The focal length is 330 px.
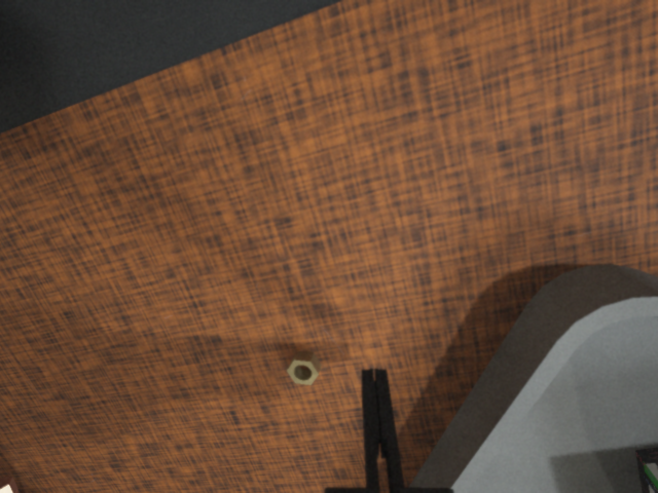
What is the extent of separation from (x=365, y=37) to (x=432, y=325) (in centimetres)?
11.1

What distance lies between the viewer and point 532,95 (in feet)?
0.34

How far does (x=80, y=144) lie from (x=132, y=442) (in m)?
0.17

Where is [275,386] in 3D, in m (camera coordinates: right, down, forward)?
(-0.026, 0.069, 0.165)

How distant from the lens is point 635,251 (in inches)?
4.47

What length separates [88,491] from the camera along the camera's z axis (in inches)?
8.74

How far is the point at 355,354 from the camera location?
15.0 cm

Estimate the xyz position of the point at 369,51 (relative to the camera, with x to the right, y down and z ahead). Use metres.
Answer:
(0.014, -0.064, 0.109)

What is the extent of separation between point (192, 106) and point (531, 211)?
13.0 centimetres

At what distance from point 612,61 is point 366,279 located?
0.353ft

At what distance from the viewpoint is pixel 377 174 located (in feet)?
0.40

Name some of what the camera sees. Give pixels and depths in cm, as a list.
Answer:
- nut [302, 373]: 15.6 cm

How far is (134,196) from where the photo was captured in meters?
0.14

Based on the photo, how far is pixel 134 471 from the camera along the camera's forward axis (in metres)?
0.21

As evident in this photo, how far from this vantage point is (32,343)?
18.5cm

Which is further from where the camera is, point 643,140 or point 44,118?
point 44,118

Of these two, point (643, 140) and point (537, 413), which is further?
point (537, 413)
